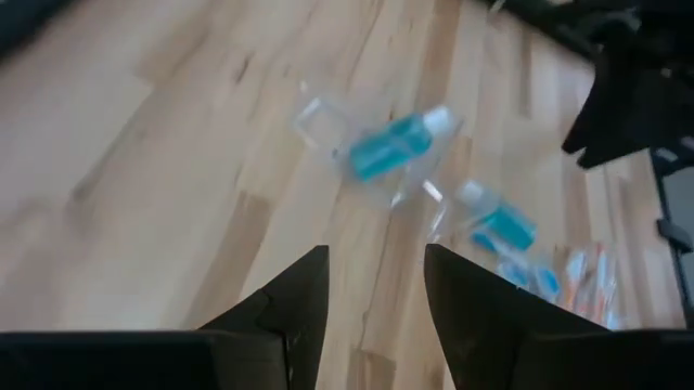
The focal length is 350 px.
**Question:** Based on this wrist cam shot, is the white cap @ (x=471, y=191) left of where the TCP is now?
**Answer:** nope

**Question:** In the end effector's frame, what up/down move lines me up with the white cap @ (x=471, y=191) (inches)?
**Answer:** 2.6 in down

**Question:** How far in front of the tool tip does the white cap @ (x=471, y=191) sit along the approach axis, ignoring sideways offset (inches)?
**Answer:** about 10.3 in

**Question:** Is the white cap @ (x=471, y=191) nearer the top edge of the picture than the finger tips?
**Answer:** yep

